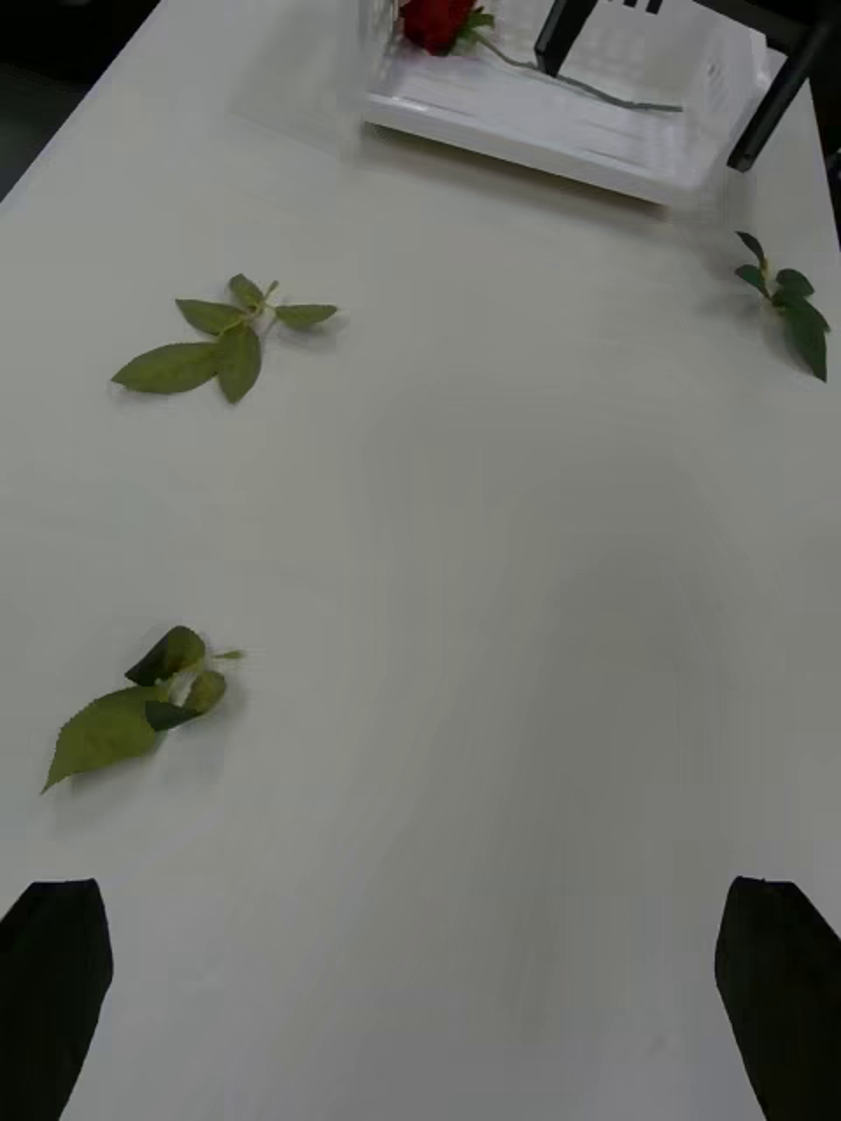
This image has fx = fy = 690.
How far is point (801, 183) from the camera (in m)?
0.735
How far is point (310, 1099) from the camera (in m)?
0.306
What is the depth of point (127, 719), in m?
0.355
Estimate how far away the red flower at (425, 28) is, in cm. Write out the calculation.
Physical size ≈ 6.1 cm
Edges: (402, 28), (459, 28)
Size in the image = 459 − 402 = 57 px
Depth = focal length × physical size / size in the image = 690 × 6.1 / 57 = 73.8 cm
